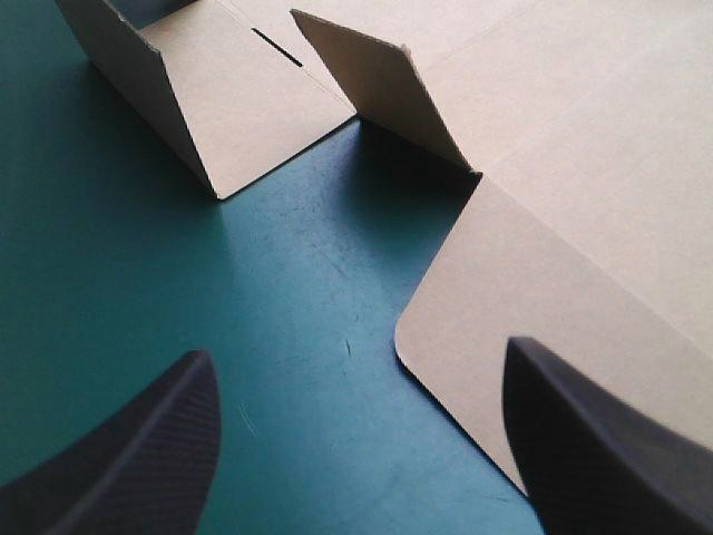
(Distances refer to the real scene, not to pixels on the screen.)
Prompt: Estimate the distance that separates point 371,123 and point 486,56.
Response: 9.4 centimetres or so.

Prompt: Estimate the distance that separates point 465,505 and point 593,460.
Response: 15.6 centimetres or so.

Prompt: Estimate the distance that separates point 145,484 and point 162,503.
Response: 0.8 centimetres or so.

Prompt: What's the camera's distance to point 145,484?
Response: Its depth is about 8.4 centimetres.

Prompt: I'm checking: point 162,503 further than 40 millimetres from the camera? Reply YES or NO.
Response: YES

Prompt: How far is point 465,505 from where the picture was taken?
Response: Close to 21.7 centimetres.

